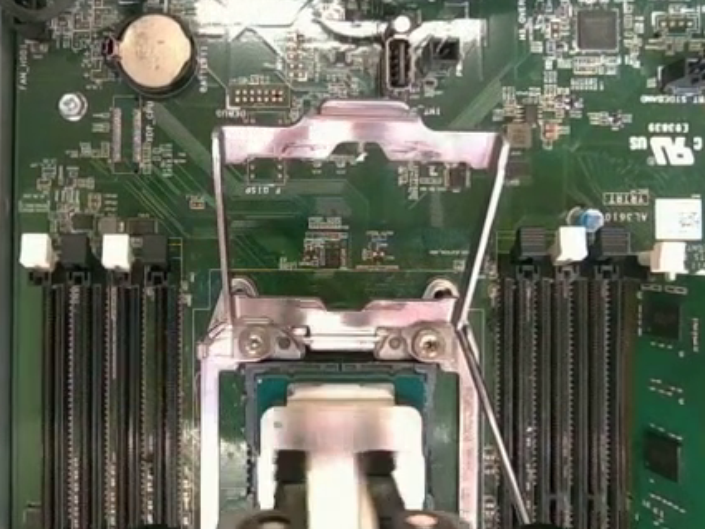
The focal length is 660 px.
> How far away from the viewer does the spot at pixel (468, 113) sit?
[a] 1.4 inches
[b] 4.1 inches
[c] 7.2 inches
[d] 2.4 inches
c
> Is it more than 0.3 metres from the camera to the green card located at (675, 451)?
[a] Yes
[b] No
b
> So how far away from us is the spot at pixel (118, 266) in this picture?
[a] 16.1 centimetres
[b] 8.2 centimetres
a
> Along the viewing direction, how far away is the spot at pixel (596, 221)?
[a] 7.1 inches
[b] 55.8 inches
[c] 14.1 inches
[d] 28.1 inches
a
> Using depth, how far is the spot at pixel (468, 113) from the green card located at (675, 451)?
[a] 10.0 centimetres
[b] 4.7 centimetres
a
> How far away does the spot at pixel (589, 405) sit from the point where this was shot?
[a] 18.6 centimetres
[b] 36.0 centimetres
a
